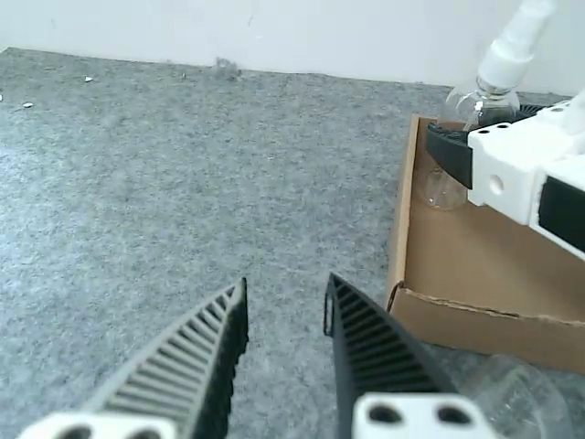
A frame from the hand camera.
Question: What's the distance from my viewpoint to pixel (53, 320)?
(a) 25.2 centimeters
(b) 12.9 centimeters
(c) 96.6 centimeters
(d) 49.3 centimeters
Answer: a

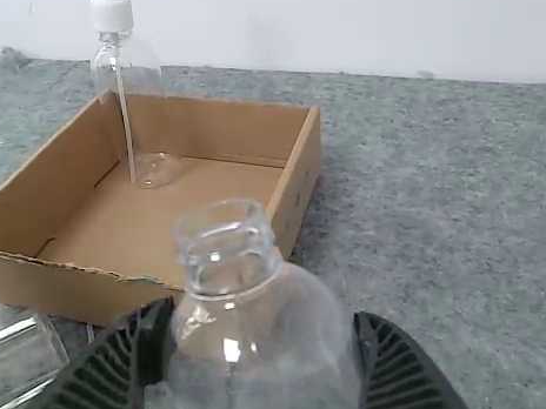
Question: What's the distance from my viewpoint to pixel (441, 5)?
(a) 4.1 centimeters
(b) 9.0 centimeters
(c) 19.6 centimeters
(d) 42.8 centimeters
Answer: d

